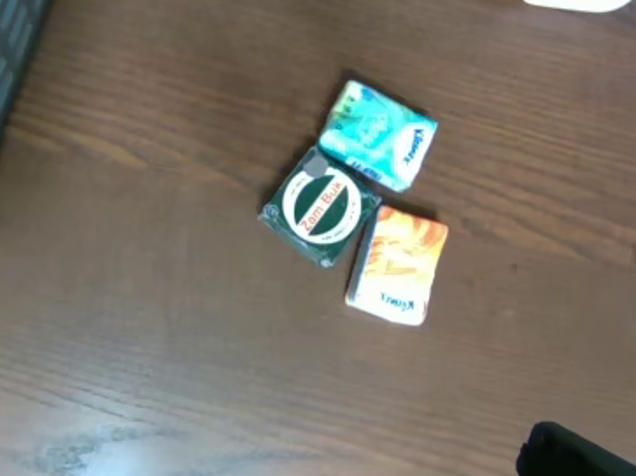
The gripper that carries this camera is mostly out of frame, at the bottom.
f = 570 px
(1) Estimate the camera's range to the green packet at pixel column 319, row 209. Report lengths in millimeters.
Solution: 400 millimeters
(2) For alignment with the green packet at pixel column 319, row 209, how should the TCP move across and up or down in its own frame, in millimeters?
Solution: 55 millimeters right / 74 millimeters down
